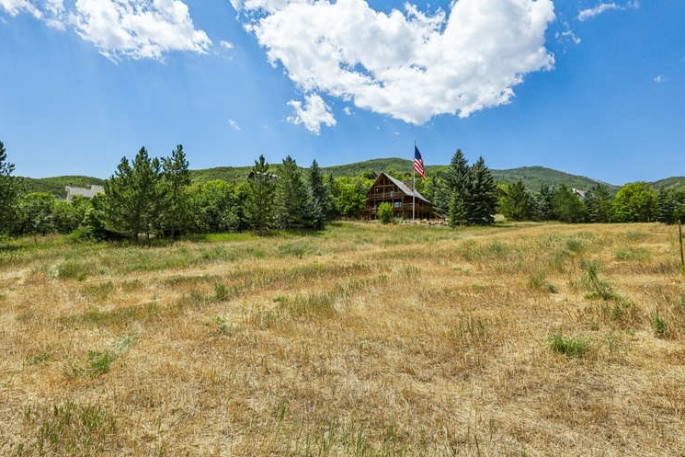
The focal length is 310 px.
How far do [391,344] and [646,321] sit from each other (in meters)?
5.66

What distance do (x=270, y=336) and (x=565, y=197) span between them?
70258 millimetres

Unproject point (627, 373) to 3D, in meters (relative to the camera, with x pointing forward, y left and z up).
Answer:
(4.86, -4.53, -2.33)

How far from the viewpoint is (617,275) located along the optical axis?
1095cm

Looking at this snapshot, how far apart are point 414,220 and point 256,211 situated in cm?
2693

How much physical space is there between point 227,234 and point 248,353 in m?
34.1

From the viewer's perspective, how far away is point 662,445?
11.1 feet

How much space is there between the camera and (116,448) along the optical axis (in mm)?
3524

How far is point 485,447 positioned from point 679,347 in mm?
4956

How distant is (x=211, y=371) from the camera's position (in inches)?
211

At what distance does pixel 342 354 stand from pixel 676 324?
682cm

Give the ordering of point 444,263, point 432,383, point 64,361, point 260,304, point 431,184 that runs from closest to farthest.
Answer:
point 432,383 < point 64,361 < point 260,304 < point 444,263 < point 431,184

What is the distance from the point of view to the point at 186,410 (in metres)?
4.23

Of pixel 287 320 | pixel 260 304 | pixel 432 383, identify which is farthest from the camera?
pixel 260 304

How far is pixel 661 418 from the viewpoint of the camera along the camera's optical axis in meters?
3.79

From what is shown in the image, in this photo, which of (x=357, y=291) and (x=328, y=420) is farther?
(x=357, y=291)

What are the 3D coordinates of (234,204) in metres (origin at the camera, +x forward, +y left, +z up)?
(44.04, 15.52, 3.29)

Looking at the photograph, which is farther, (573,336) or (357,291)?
(357,291)

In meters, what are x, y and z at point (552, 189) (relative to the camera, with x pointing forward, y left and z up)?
(68.57, -46.47, 8.35)

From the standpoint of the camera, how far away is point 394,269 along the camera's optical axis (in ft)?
45.8

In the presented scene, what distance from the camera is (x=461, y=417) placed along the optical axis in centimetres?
400

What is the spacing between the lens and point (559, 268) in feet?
40.2

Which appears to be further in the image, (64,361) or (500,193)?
(500,193)
